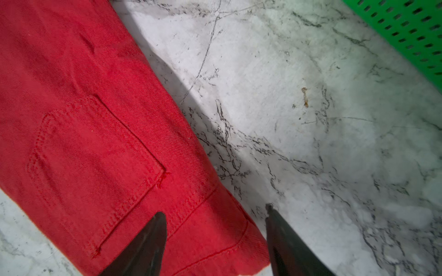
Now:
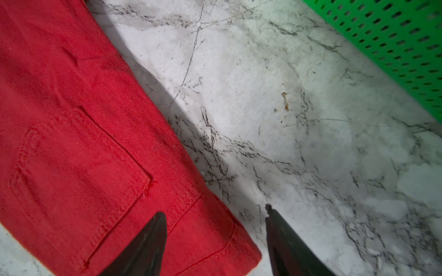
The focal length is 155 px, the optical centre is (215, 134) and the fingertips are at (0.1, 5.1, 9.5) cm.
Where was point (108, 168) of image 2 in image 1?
[121, 157]
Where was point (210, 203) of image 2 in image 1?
[224, 198]
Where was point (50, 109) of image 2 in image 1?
[67, 96]
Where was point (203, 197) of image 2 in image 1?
[217, 192]
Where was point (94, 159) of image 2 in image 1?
[107, 148]
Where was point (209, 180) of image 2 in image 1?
[221, 175]
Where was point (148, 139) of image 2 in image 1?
[163, 130]
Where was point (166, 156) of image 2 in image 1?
[181, 147]
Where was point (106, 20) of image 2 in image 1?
[123, 8]
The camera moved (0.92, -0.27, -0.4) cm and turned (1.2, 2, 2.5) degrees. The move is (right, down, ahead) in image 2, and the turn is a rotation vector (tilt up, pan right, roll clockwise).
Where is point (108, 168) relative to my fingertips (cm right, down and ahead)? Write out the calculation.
Match in image 1: (121, 157)
Lens distortion: small
Without the rotation = (121, 157) rotated by (-1.2, -2, -2.5) degrees = (114, 165)
Parallax in x = 114 − 108 = 6 px, too small to triangulate
Depth ≈ 15.0 cm
Right of the camera ≈ -10.4 cm
Down from the camera ≈ 3.1 cm
From the fingertips = (right, down, depth) − fingertips = (-10.4, 3.1, 15.0) − (0.1, 5.1, 9.5) = (-10.5, -2.0, 5.5) cm
Between the fingers? no
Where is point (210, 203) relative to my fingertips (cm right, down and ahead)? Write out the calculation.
Match in image 1: (224, 198)
Lens distortion: small, but non-square pixels can throw off triangulation
Depth ≈ 13.5 cm
Right of the camera ≈ -0.4 cm
Down from the camera ≈ 5.7 cm
From the fingertips = (right, down, depth) − fingertips = (-0.4, 5.7, 13.5) − (0.1, 5.1, 9.5) = (-0.5, 0.6, 4.0) cm
Between the fingers? no
